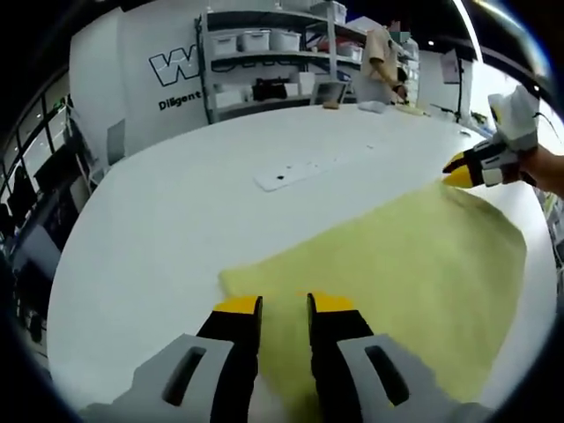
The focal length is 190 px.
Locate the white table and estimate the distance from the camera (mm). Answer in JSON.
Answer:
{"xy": [177, 229], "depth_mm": 198}

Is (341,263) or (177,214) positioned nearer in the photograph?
(341,263)

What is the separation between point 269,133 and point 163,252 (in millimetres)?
392

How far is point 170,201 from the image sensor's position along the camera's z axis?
248 millimetres

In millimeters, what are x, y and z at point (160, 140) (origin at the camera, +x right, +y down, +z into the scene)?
(-1527, -859, 1788)

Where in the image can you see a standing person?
[381,58]

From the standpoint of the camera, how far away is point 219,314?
0.081m

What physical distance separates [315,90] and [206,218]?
5.337ft

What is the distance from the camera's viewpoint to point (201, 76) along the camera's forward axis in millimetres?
1634

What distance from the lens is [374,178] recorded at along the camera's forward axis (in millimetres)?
257

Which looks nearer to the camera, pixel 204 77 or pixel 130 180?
pixel 130 180

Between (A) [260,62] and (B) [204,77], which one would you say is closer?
(B) [204,77]

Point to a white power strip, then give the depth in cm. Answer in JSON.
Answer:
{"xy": [295, 171], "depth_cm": 28.3}

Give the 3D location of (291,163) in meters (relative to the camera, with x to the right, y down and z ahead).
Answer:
(0.009, -0.079, 0.305)

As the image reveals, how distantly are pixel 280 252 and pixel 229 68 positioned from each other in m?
2.512

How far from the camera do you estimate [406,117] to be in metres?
0.729

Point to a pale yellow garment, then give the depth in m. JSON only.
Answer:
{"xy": [396, 264], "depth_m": 0.136}

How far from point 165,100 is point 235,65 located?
3.190 ft

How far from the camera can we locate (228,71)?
1.777 meters

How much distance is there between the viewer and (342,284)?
0.132 m

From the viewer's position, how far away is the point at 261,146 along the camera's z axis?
0.383 m
